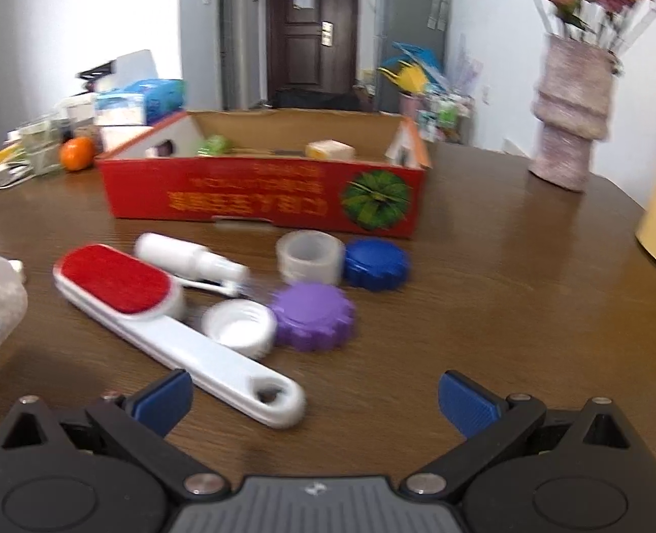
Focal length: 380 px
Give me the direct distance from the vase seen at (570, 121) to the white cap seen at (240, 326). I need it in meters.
Around 0.536 meters

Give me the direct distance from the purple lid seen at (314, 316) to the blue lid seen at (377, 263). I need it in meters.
Around 0.075 meters

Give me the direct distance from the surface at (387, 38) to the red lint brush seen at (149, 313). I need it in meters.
Around 3.050 meters

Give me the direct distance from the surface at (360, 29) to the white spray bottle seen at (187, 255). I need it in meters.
Around 4.682 meters

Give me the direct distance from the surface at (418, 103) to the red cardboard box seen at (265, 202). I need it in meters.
Around 2.310 meters

